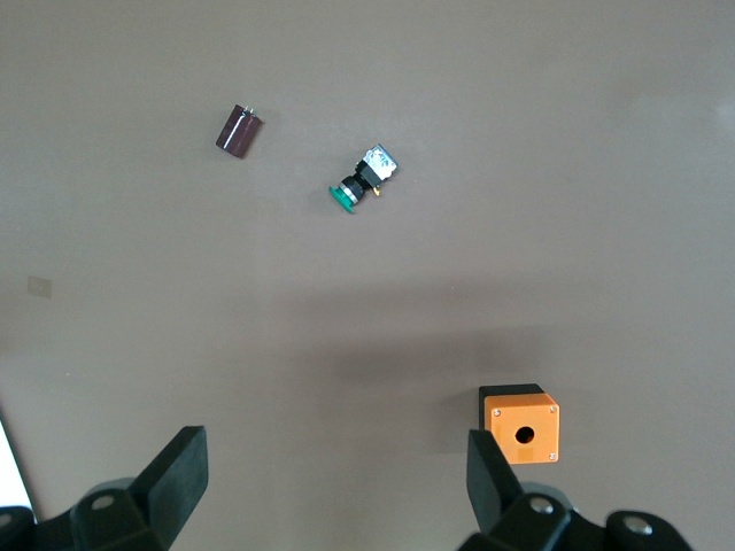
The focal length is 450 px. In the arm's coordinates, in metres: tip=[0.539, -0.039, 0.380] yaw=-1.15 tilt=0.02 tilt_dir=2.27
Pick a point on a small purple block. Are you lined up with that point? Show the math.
Small purple block: pixel (241, 126)
Spot straight below the gripper: (364, 288)
Offset right in the image ≈ -0.133 m
Offset up in the image ≈ 0.189 m
Image right, in the arm's axes = (cos(yaw), sin(yaw)) = (cos(-1.15), sin(-1.15)) = (0.408, -0.913)
Image up, in the arm's axes = (-sin(yaw), cos(yaw)) = (0.913, 0.408)
Move = offset right * image right + offset up * image up = -0.133 * (0.408, -0.913) + 0.189 * (0.913, 0.408) = (0.118, 0.199) m
Goal = tip + move = (0.539, -0.039) + (0.118, 0.199) = (0.657, 0.160) m
Length of the move = sqrt(0.118^2 + 0.199^2) = 0.231 m
Lined up (within 0.02 m)? 0.231 >= 0.02, so no
